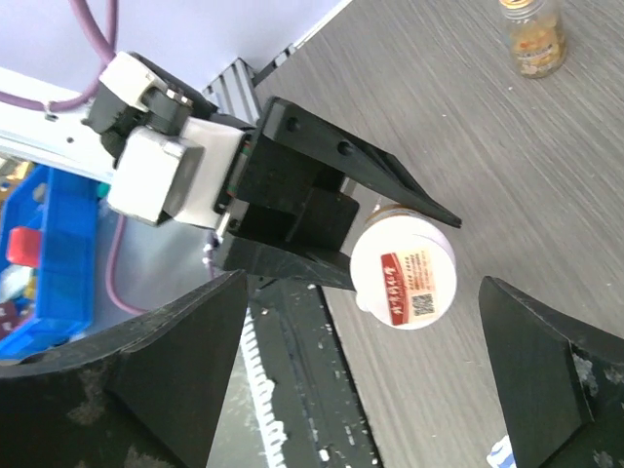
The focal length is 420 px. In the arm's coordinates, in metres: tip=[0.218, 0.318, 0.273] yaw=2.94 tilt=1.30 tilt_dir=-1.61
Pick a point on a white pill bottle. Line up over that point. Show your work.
White pill bottle: pixel (404, 272)
Where the gripper would land: (513, 353)
Gap right in the image ≈ -0.002 m
Gap up in the image ≈ 0.015 m
Image right, in the arm's axes = (cos(yaw), sin(yaw)) = (cos(2.94), sin(2.94)) = (-0.980, 0.200)
Image up, in the arm's axes = (-sin(yaw), cos(yaw)) = (-0.200, -0.980)
Move = gap right × image right + gap up × image up = -0.002 × (-0.980, 0.200) + 0.015 × (-0.200, -0.980) = (-0.001, -0.015) m
New position = tip + move = (0.218, 0.318) + (-0.001, -0.015) = (0.217, 0.303) m
Length of the move = √((-0.001)² + (-0.015)²) = 0.015 m
Lined up before the move (within 0.02 m)? 0.015 < 0.02, so yes
